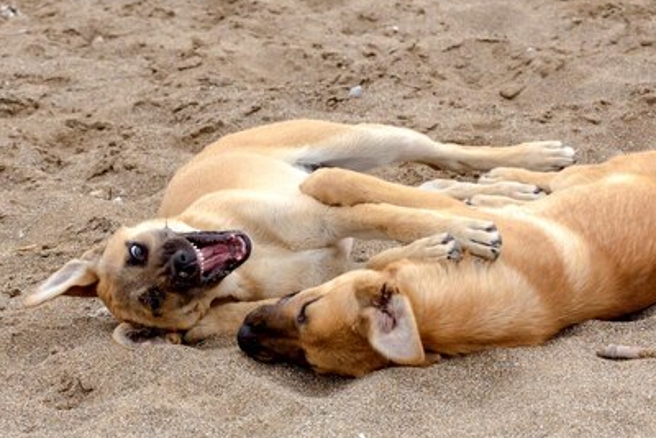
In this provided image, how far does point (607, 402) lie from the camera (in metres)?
4.40

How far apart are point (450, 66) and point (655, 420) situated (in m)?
3.78

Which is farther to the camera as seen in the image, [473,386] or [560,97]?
[560,97]

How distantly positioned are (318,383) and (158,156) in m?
2.42

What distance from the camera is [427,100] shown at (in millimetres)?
7444

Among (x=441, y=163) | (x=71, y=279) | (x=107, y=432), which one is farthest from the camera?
(x=441, y=163)

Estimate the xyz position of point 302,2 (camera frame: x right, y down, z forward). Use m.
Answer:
(-0.15, -1.29, 8.57)

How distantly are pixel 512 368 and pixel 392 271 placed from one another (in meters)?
0.57

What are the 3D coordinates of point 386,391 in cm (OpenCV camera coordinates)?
(19, 56, 470)

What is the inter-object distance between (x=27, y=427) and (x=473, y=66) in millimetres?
3788

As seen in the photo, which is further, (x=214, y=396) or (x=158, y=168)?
(x=158, y=168)

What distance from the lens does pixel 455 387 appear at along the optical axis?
4.72 metres

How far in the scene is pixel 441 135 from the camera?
7.08 m

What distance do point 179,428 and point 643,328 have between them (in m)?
1.68

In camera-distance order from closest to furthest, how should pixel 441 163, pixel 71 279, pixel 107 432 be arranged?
1. pixel 107 432
2. pixel 71 279
3. pixel 441 163

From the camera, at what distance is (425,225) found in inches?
214

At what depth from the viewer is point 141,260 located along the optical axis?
5594mm

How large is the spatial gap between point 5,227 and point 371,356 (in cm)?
231

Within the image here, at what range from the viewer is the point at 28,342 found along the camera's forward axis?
554 cm

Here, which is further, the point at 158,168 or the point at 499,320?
the point at 158,168

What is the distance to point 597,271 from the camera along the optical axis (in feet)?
16.8

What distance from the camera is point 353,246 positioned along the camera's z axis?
248 inches

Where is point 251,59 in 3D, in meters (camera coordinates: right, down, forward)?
(-0.42, -0.88, 7.96)
